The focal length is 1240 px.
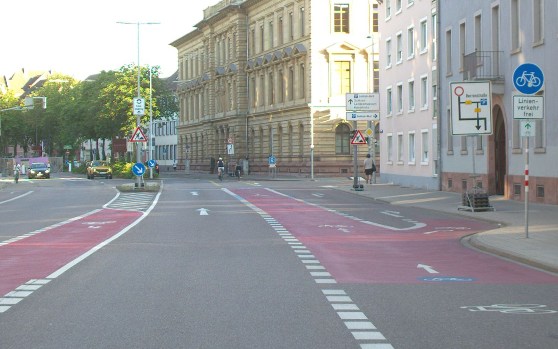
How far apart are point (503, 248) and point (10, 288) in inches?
370

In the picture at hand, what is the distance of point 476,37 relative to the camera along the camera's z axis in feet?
170

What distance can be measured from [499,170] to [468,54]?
7.48 m

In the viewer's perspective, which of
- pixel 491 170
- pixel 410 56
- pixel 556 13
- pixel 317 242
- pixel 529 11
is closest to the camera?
pixel 317 242

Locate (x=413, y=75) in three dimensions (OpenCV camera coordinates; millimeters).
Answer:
(7082, -5174, 65708)

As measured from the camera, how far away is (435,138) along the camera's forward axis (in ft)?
199

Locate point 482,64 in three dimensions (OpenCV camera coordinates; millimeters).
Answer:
(7398, -3955, 45302)

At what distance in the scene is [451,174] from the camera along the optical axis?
56.2 m

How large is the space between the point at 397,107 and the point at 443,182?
1274cm

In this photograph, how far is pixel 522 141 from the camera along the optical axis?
43550 mm

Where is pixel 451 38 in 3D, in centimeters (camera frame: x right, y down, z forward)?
(778, -607, 5604)

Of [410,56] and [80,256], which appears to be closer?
[80,256]

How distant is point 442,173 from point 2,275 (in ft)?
144

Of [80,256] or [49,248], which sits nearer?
[80,256]

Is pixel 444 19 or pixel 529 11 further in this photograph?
pixel 444 19

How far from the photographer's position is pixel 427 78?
203 ft

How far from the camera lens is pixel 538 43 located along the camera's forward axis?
135ft

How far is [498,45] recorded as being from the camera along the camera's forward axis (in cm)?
4688

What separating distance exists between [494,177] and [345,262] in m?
30.4

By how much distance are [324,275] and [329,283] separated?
1.09 meters

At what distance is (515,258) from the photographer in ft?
64.6

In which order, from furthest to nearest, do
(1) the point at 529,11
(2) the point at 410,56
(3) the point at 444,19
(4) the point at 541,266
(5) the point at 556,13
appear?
(2) the point at 410,56, (3) the point at 444,19, (1) the point at 529,11, (5) the point at 556,13, (4) the point at 541,266

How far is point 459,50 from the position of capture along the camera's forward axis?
180 feet
